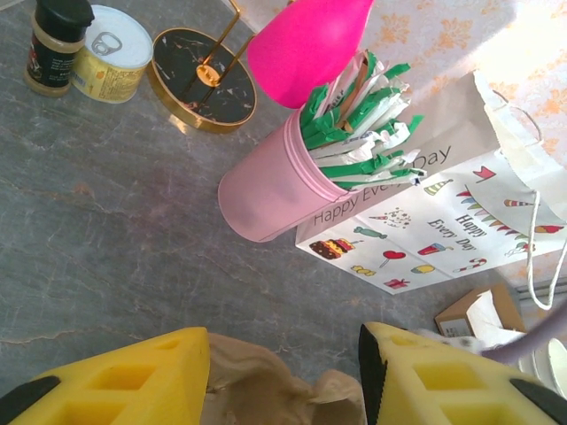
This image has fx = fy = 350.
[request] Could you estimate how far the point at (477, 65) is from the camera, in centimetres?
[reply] Estimated at 58.6 cm.
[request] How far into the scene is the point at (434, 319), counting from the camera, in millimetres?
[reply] It's roughly 620 mm from the lens.
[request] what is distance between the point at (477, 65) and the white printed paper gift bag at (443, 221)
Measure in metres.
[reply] The distance is about 0.363 m.
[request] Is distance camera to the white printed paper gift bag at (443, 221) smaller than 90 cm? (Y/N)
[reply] Y
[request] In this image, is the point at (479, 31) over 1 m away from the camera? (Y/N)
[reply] N
